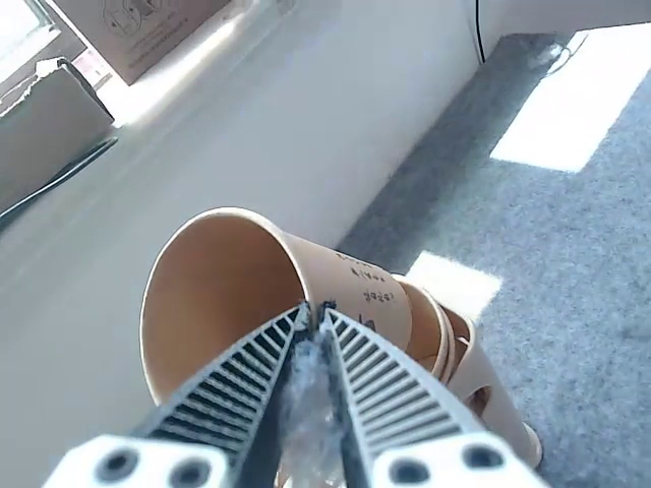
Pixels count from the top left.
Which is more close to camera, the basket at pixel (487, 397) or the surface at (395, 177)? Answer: The basket at pixel (487, 397)
